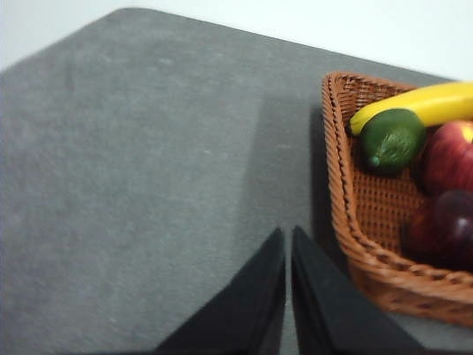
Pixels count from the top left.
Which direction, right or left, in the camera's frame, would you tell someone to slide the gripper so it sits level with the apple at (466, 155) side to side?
right

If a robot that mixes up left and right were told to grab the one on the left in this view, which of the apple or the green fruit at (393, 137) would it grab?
the apple

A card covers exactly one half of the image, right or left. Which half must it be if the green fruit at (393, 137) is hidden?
right

